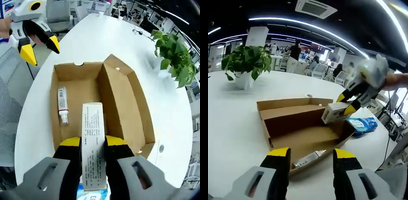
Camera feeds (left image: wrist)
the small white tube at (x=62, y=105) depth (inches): 9.2
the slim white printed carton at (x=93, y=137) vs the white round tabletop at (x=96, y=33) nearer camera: slim white printed carton
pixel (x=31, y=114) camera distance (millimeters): 226
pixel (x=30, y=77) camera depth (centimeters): 25.9
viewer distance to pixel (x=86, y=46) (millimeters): 408
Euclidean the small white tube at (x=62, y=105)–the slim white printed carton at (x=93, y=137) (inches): 6.8
